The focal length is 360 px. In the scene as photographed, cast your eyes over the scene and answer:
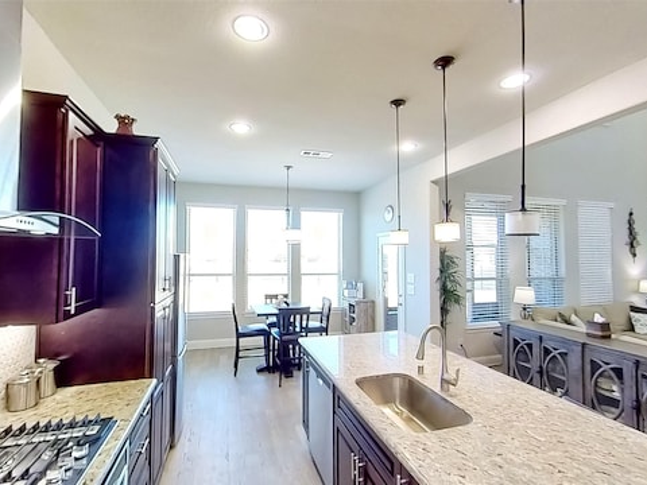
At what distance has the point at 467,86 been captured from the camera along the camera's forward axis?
2.85 metres

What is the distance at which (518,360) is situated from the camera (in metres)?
4.46

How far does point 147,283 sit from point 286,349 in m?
3.25

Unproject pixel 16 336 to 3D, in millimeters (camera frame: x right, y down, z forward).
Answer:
(-1588, 485, 1840)

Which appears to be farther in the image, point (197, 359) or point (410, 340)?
point (197, 359)

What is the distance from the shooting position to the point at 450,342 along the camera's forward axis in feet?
17.8

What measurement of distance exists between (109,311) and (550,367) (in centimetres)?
435

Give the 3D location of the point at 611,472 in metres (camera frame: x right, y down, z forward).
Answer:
(0.97, 0.77, 1.20)

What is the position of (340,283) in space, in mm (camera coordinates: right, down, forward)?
(343, 853, 7392)

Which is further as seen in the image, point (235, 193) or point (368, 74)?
point (235, 193)

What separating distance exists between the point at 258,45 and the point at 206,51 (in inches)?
14.0

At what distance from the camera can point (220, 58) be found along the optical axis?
2405 millimetres

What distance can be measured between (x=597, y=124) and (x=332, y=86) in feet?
7.20

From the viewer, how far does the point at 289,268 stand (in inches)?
277

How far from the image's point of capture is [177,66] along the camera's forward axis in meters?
2.51

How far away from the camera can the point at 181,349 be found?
3.27 meters

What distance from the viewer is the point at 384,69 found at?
2563mm

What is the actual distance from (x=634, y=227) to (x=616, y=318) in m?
2.11

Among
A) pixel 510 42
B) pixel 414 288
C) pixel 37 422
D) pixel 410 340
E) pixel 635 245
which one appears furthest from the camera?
pixel 635 245

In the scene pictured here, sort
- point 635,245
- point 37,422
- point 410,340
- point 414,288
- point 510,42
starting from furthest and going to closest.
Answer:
1. point 635,245
2. point 414,288
3. point 410,340
4. point 510,42
5. point 37,422

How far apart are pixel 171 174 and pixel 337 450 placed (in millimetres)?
2341

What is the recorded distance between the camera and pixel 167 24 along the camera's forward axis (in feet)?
6.70

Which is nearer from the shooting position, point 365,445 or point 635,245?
point 365,445
